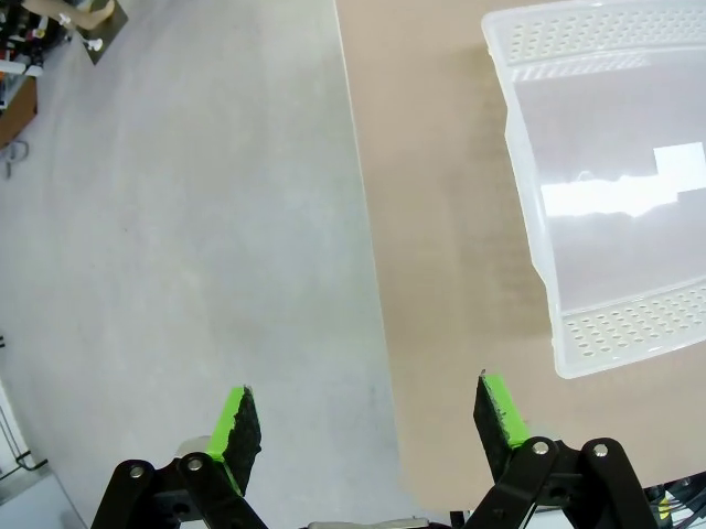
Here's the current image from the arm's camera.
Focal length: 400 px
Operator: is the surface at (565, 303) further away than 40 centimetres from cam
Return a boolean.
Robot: False
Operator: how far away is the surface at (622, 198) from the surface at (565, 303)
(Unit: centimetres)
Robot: ~8.9 centimetres
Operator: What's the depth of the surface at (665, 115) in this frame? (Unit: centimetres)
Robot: ~21.5 centimetres
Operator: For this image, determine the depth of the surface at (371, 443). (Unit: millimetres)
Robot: ~1270 millimetres
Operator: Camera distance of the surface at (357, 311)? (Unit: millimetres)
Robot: ~1193 millimetres
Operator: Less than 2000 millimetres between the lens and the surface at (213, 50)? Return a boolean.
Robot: True
